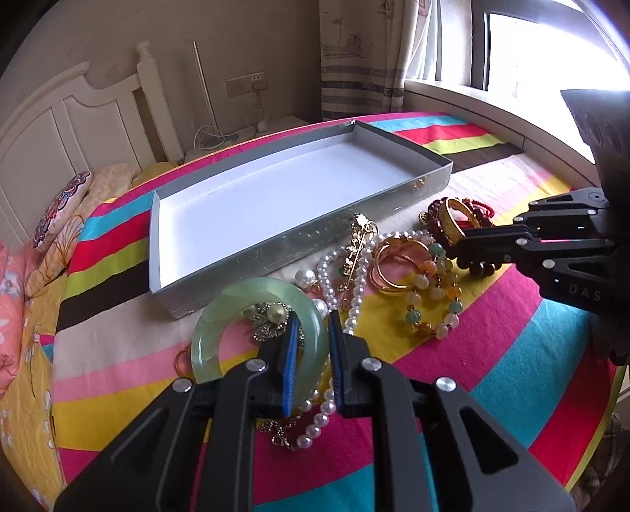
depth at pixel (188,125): 81.2 centimetres
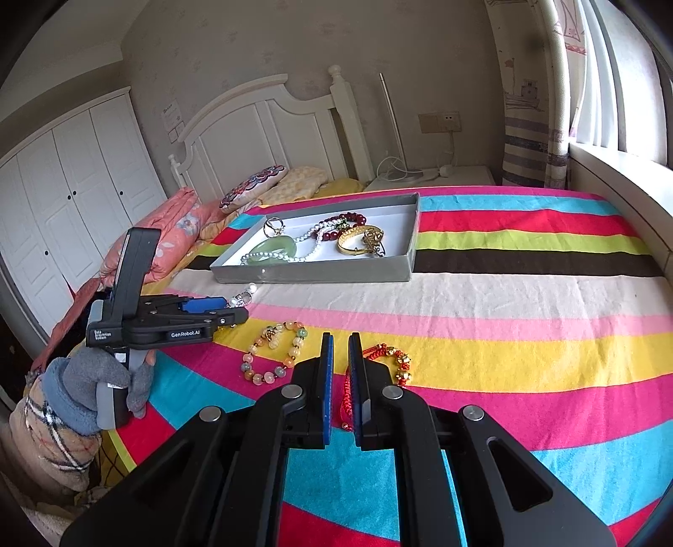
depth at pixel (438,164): 99.9 centimetres
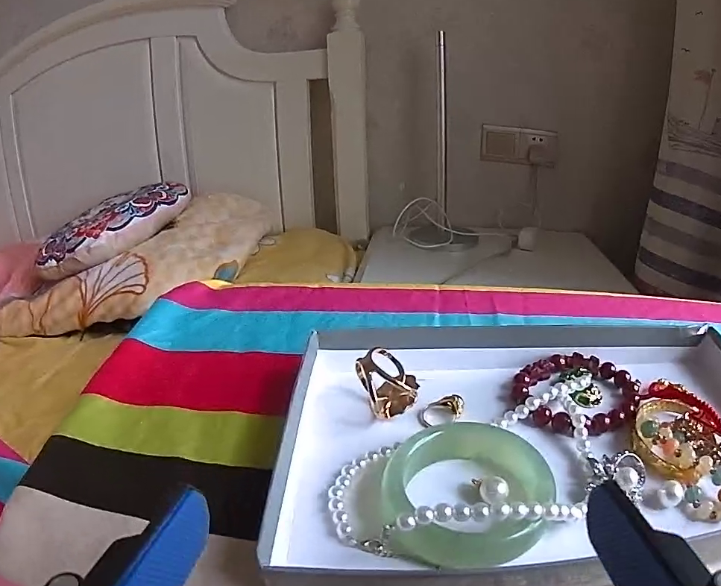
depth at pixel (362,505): 19.4 centimetres
